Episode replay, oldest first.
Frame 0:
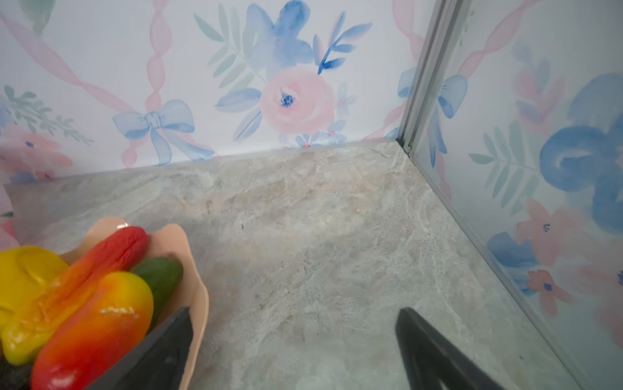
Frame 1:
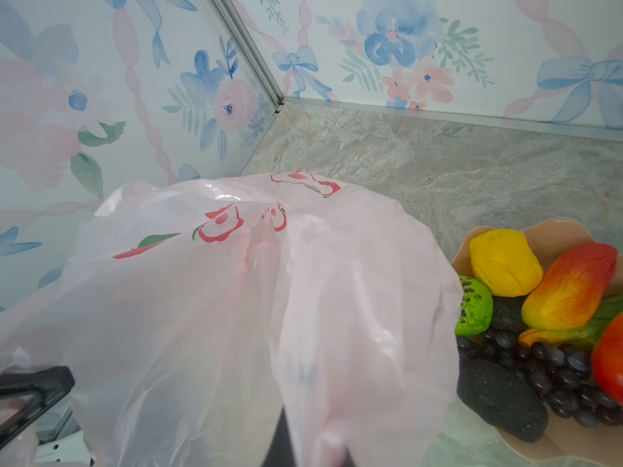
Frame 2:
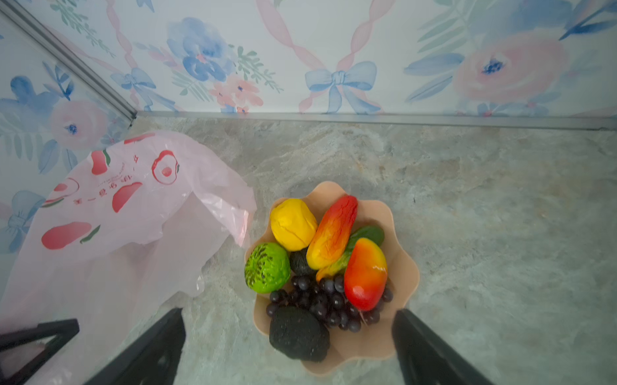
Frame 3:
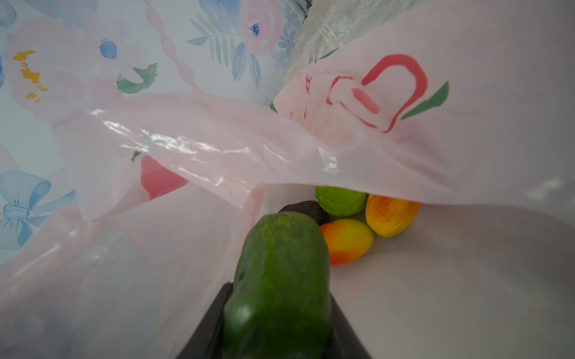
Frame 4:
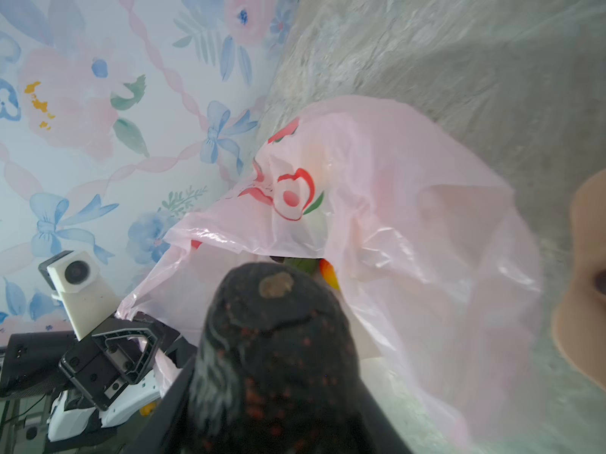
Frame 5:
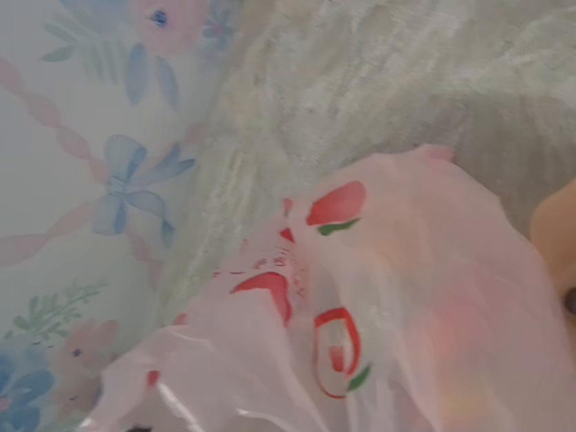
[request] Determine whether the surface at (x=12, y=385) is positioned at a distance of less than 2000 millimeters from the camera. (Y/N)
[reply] Y
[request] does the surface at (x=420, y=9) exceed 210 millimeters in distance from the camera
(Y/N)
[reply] Y
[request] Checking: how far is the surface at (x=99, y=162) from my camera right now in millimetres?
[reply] Approximately 743 millimeters
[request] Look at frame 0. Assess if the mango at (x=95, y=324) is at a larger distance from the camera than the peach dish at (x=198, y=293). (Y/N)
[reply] N
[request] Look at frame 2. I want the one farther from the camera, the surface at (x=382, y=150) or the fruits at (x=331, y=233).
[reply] The surface at (x=382, y=150)
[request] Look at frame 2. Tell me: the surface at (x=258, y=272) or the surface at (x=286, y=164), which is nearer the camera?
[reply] The surface at (x=258, y=272)
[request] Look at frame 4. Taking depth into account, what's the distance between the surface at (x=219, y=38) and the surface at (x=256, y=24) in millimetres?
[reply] Approximately 104 millimeters
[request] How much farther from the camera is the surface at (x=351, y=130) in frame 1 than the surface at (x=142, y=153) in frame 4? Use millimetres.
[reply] 95 millimeters
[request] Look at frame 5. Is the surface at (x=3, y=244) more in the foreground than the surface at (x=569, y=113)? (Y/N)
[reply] N
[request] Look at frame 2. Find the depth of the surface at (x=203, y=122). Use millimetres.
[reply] Approximately 613 millimeters
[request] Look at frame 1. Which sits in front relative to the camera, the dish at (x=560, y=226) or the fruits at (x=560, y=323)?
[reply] The fruits
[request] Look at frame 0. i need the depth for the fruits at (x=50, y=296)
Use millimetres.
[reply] Approximately 172 millimeters
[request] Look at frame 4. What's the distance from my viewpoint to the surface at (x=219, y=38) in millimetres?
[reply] Approximately 563 millimeters
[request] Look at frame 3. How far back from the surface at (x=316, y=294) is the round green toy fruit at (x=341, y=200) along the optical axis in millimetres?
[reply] Approximately 170 millimeters
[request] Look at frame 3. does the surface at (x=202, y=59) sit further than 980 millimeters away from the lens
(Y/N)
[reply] N
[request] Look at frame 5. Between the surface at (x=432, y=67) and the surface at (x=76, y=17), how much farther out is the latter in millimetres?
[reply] Approximately 190 millimeters
